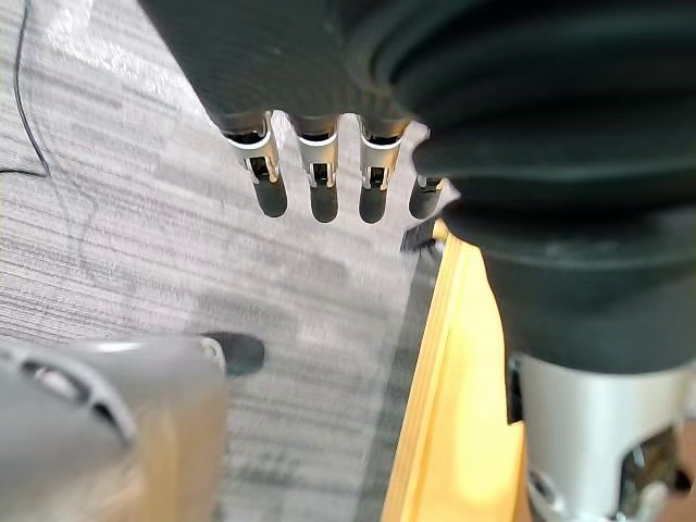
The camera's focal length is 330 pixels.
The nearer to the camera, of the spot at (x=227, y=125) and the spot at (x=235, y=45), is the spot at (x=235, y=45).
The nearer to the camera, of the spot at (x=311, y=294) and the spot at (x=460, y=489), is the spot at (x=460, y=489).
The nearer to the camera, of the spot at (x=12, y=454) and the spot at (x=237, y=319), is the spot at (x=12, y=454).
